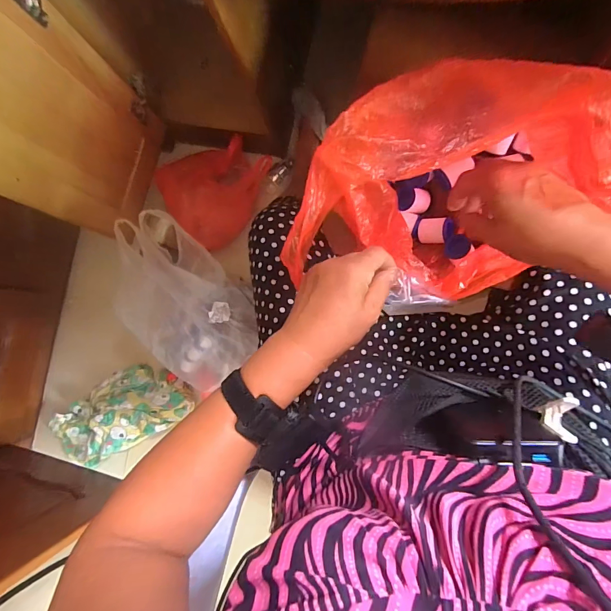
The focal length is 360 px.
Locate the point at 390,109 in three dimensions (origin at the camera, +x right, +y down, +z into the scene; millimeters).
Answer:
(74, -171, 316)

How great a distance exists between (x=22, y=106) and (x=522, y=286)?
2.607ft

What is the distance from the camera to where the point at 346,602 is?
170 mm

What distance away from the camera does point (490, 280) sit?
399 mm

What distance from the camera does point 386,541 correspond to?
195mm

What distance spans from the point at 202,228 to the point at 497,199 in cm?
71.9

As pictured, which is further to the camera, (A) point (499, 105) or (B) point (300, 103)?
(B) point (300, 103)

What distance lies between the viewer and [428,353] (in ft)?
1.610

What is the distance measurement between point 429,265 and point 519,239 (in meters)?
0.168

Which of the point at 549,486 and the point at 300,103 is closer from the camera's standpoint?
the point at 549,486

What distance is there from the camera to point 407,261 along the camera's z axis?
40.2 cm

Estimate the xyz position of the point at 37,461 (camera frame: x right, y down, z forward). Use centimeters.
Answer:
(-87.2, 50.9, 118.0)

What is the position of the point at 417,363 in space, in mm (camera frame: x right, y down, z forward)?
(148, 76, 477)

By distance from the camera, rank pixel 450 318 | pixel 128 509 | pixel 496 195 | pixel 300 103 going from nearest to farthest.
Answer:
pixel 128 509
pixel 496 195
pixel 450 318
pixel 300 103

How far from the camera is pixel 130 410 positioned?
3.200 ft

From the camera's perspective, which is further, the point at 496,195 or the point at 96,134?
the point at 96,134

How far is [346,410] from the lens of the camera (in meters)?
0.407

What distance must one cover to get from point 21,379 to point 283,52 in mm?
1179

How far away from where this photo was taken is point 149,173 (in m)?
0.968

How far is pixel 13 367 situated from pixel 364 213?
3.915 feet

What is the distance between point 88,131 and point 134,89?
17.7cm

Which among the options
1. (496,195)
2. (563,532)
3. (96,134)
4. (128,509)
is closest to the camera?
(563,532)

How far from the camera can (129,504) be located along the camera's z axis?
270 millimetres
